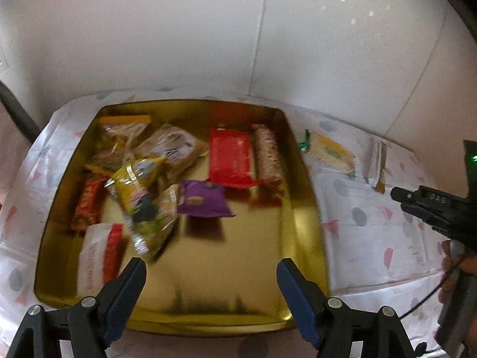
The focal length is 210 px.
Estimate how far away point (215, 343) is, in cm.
16.7
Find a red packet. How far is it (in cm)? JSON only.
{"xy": [229, 166], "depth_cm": 25.3}
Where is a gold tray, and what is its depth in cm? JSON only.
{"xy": [211, 282], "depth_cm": 19.9}
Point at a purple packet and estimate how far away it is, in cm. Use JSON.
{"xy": [202, 198], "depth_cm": 20.4}
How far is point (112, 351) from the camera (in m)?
0.15
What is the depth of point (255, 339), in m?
0.17
